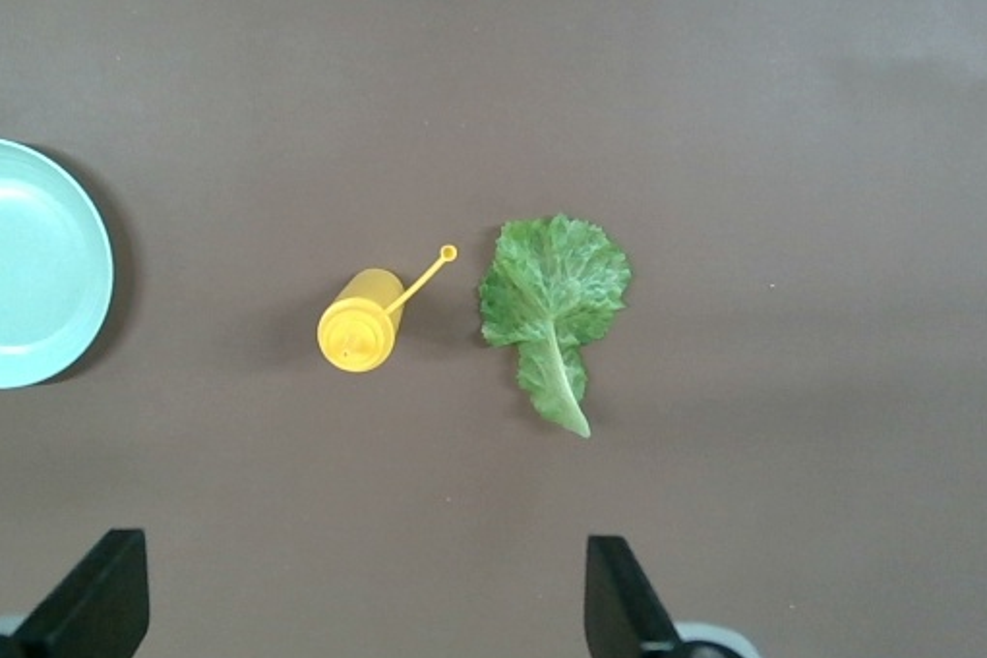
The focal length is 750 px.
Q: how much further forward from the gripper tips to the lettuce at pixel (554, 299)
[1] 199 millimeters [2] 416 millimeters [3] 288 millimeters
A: [2] 416 millimeters
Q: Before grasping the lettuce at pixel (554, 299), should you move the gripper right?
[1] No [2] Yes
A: [2] Yes
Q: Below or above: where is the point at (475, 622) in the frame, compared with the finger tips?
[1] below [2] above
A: [1] below
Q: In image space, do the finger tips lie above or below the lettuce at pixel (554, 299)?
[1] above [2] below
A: [2] below
